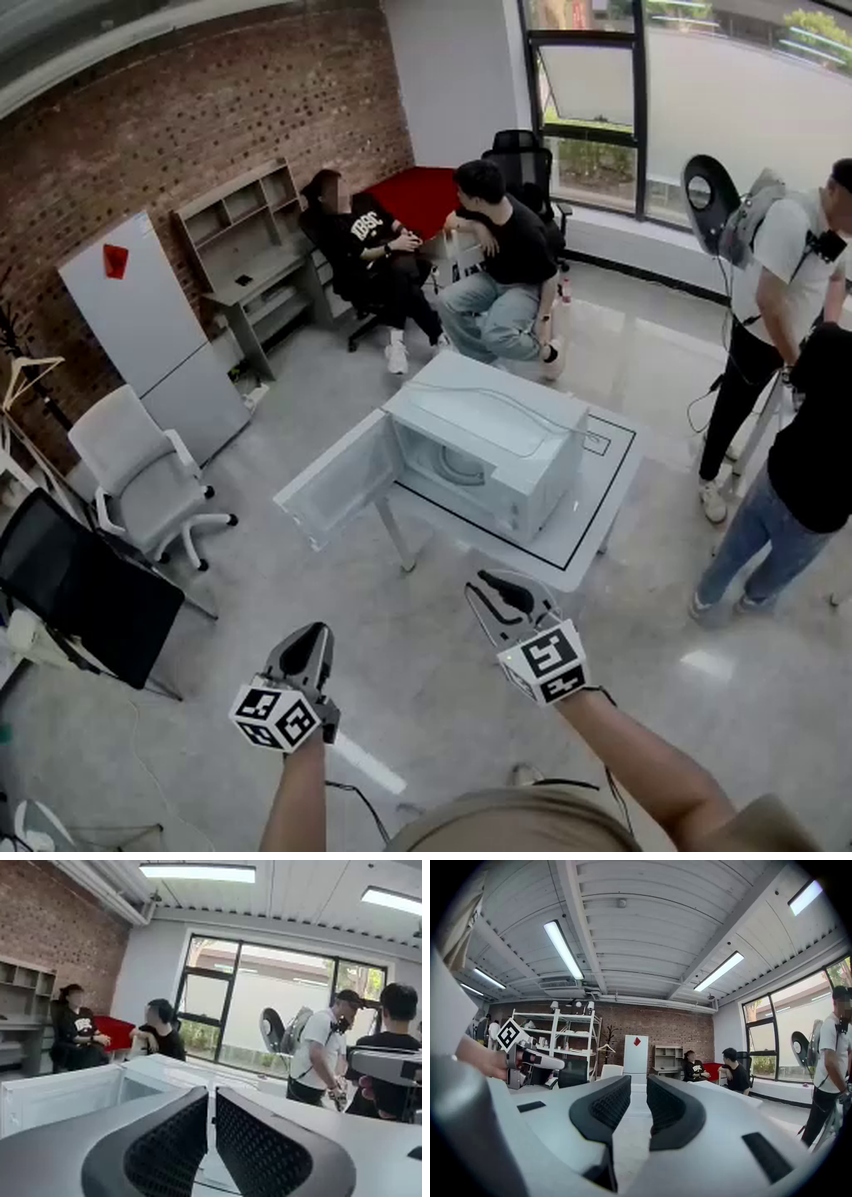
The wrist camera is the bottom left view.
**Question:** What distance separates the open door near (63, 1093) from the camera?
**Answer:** 50.8 cm

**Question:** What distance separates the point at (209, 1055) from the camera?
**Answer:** 392.1 cm

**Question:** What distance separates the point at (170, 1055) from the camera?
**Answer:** 206.7 cm

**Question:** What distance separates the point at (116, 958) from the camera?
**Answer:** 364.0 cm

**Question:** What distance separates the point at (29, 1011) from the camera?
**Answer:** 219.2 cm

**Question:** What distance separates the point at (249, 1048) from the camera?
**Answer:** 371.5 cm

